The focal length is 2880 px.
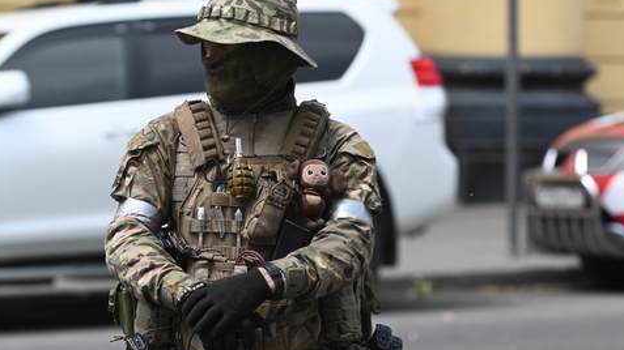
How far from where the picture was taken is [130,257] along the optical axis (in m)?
5.80

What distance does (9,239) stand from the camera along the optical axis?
16.4 metres

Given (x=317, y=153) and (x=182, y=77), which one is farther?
(x=182, y=77)

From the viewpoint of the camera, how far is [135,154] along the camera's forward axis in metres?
6.11

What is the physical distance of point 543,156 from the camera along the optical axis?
30.3 metres

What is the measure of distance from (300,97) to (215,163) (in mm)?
10934

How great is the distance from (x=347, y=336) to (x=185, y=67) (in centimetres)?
1072

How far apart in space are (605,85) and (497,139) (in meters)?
2.77

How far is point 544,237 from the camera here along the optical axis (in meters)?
20.4

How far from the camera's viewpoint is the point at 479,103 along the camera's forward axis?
29.6 meters

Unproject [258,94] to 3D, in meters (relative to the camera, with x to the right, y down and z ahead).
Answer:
(-0.11, -0.17, 6.14)

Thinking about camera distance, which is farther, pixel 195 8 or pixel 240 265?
pixel 195 8

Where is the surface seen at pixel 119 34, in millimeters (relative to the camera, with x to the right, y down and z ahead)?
(-1134, -830, 16974)

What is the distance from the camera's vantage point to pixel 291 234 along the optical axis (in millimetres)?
5948

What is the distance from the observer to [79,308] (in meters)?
19.4

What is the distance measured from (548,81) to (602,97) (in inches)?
77.4

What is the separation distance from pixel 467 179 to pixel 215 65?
78.1 ft

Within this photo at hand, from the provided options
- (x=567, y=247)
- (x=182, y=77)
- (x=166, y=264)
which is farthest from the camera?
(x=567, y=247)

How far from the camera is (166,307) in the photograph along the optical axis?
5765mm

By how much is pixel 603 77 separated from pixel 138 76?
15.9 m

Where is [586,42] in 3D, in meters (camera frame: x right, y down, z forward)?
(3.03, -1.46, 31.75)

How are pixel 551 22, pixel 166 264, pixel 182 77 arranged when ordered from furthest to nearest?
pixel 551 22
pixel 182 77
pixel 166 264

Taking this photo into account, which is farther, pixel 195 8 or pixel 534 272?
pixel 534 272
